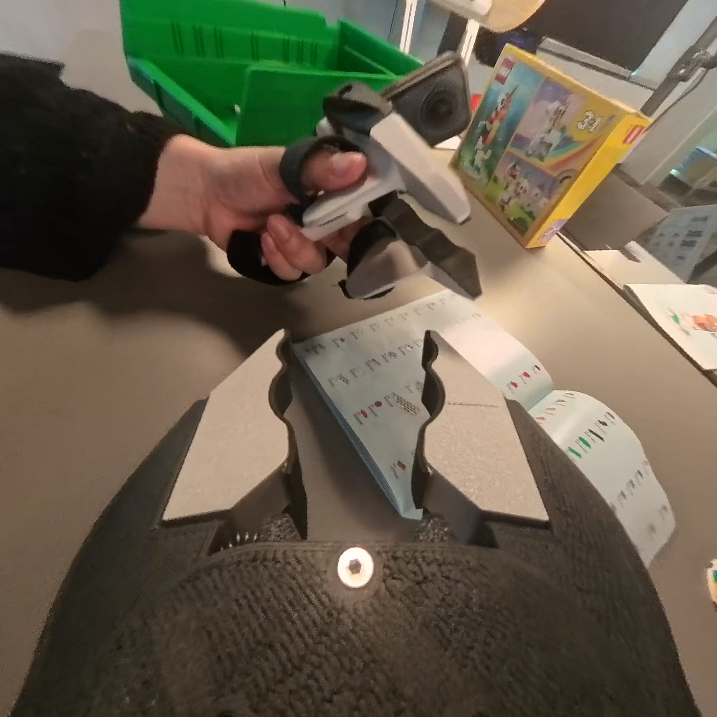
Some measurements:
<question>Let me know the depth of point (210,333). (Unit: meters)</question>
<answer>0.201</answer>
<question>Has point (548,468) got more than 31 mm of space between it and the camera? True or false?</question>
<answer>True.</answer>
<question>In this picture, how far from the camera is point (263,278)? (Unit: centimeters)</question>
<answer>20.4</answer>
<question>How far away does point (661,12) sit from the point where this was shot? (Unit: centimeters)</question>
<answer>135.1</answer>
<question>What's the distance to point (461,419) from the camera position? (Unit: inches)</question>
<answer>3.3</answer>
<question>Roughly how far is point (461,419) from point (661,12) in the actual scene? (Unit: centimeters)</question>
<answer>242.1</answer>
